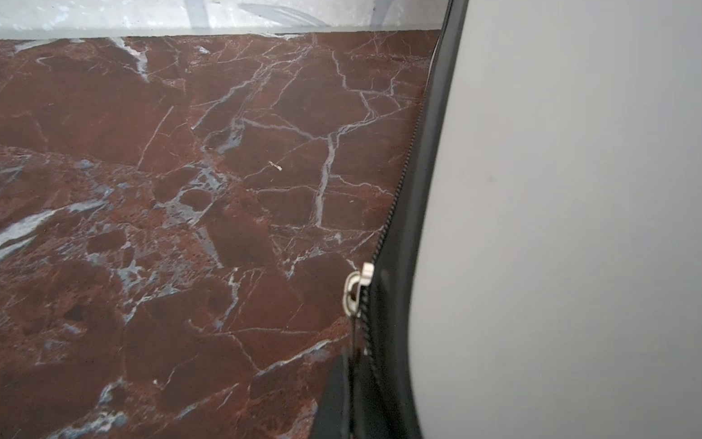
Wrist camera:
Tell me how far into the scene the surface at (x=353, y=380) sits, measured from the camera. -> 8.2 cm
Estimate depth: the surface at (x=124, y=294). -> 17.9 cm
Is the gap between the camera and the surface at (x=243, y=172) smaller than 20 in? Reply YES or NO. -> YES
